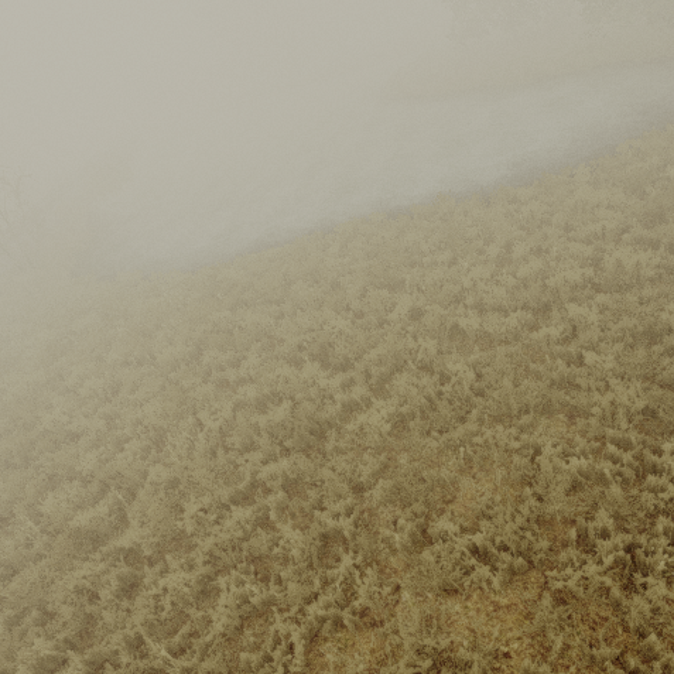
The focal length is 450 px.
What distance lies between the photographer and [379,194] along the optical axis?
54.1 feet

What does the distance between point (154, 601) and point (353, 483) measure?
2790mm

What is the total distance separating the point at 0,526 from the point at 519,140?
18.5 meters

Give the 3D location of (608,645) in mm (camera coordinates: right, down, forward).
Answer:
(2540, 2873, 4069)

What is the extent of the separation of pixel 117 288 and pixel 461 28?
31652 millimetres

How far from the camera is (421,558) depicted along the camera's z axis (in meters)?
4.76

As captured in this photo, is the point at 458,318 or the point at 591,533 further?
the point at 458,318

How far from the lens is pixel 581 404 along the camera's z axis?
6.02 m

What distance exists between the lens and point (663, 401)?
5372mm

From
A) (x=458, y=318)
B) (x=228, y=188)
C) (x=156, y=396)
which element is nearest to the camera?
(x=458, y=318)

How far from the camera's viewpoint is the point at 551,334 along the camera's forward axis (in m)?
6.93

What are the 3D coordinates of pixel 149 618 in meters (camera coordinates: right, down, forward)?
(-2.19, 3.30, 5.54)

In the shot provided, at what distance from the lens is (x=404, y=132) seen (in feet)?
75.8

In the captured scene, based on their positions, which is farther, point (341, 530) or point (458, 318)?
point (458, 318)

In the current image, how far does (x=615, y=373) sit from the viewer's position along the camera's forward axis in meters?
6.25

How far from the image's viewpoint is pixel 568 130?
15.6 m

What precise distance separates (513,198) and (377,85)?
33458 millimetres

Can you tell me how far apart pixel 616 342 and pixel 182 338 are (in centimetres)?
900

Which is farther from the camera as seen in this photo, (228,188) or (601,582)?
(228,188)

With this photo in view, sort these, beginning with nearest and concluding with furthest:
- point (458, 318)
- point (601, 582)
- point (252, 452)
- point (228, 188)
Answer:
point (601, 582) < point (252, 452) < point (458, 318) < point (228, 188)

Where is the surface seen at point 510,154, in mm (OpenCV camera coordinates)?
(6184, -6455, 15499)

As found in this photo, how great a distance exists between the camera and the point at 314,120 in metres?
35.0
